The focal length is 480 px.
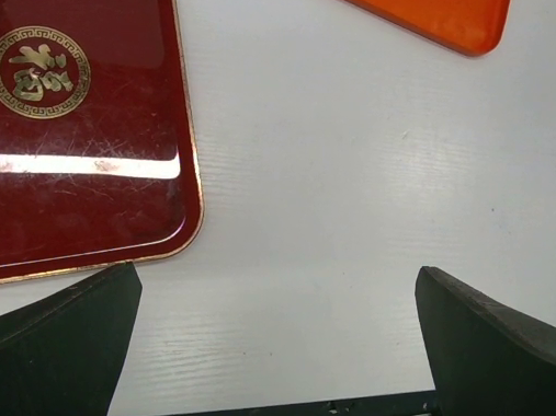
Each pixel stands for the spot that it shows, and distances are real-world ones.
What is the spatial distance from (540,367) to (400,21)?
1.090 feet

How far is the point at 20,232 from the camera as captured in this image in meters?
0.278

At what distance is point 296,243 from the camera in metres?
0.329

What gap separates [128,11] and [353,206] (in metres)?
0.196

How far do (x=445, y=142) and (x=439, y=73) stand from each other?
2.15 inches

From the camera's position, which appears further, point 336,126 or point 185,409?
point 336,126

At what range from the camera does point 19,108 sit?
11.06 inches

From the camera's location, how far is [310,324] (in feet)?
1.077

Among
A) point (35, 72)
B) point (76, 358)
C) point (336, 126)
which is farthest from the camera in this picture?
point (336, 126)

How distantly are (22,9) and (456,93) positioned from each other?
307 millimetres

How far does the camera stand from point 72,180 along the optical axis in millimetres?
288

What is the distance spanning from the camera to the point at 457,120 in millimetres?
374

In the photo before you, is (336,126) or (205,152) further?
(336,126)

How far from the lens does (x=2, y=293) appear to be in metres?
0.274

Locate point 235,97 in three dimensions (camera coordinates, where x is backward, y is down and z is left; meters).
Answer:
(-0.322, -0.074, 0.028)

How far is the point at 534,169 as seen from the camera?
0.395 meters

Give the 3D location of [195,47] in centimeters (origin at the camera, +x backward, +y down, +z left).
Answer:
(-31.6, -10.5, 5.4)

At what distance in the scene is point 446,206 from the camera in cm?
36.7

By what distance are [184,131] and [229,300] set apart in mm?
112

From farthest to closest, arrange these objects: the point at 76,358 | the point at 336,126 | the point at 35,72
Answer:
the point at 336,126 → the point at 35,72 → the point at 76,358

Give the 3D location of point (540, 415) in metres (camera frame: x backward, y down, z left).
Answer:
(-0.073, 0.033, -0.042)

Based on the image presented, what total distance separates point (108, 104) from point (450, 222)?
26.0cm

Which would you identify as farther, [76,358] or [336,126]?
[336,126]
